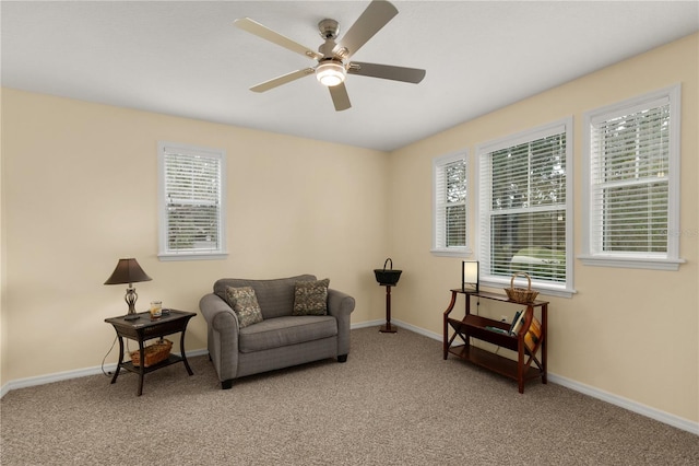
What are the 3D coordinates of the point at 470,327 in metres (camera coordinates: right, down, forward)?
(1.25, 0.98, 3.56)

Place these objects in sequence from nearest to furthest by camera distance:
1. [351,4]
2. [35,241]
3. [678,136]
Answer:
[351,4], [678,136], [35,241]

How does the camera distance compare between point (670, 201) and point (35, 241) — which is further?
point (35, 241)

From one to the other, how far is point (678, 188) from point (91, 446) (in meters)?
4.34

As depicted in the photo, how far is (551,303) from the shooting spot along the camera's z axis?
127 inches

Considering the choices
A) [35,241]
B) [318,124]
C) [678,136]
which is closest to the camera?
[678,136]

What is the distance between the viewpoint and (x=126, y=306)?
11.8 feet

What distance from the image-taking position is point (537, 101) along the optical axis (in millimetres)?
3320

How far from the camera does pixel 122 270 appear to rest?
10.3 ft

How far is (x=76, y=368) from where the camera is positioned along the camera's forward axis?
11.0ft

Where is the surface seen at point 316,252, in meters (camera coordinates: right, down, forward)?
(-0.47, 0.27, 4.79)

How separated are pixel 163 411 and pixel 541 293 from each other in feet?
11.3

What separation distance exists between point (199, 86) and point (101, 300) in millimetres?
2340

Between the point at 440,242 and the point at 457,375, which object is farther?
the point at 440,242

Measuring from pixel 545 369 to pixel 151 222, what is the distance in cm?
421

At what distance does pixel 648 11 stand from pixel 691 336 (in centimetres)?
216

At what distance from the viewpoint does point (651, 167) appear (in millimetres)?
2590

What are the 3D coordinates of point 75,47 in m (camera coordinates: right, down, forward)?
(-1.96, -1.33, 2.46)

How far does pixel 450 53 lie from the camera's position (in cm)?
256

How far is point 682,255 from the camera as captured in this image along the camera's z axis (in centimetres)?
241

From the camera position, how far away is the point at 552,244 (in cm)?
326

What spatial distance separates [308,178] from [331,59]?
268cm
